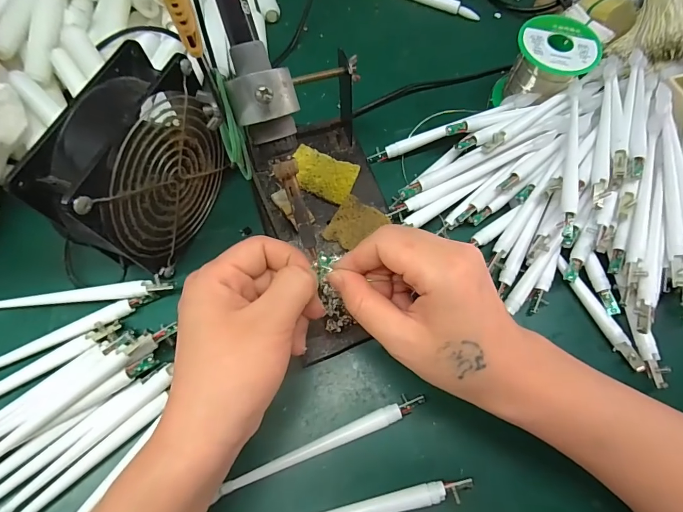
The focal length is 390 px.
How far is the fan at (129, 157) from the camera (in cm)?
25.8
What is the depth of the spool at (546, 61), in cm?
35.4
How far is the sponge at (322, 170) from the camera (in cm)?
32.4
